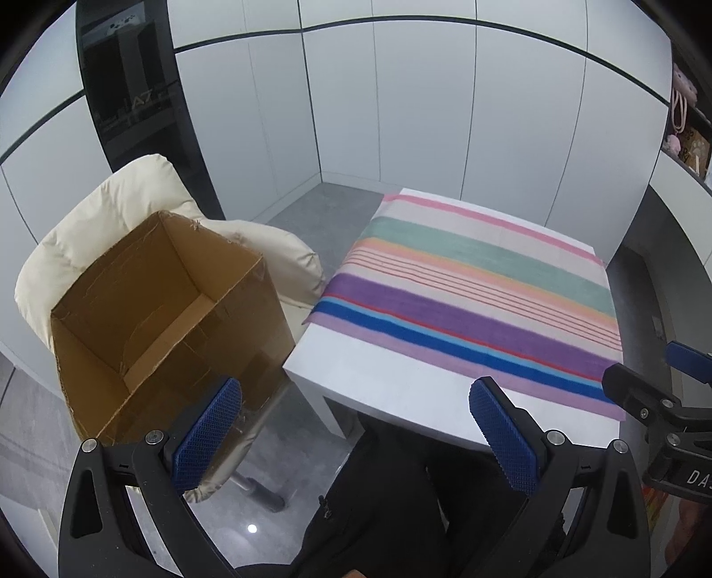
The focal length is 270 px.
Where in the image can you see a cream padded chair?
(111, 209)

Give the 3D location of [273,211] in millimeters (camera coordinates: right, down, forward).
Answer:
(-454, -497, 1422)

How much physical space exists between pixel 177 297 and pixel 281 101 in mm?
1186

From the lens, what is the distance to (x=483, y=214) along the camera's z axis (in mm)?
579

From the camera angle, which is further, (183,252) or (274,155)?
(274,155)

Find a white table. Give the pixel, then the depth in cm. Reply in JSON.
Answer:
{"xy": [401, 383], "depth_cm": 34.5}

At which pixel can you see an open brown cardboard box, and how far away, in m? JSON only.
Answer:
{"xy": [151, 320], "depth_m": 0.432}

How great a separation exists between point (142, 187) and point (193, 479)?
25.82 inches

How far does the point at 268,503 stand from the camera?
52.8 centimetres

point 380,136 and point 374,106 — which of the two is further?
point 380,136

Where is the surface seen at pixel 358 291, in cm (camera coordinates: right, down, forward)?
(0.6, -1.4, 44.8)

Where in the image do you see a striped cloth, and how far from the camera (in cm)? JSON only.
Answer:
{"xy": [481, 285], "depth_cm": 44.2}

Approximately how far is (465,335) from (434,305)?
0.07 meters

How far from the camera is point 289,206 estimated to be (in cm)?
150.7

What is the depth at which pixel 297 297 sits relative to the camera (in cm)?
49.3

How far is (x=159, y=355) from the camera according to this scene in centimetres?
42.3

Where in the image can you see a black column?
(134, 89)

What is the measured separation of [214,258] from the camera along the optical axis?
0.35 meters

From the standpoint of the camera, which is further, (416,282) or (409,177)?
(409,177)

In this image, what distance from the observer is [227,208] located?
114.7 cm

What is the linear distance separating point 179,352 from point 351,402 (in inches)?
8.87

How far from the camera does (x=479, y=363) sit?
1.151ft
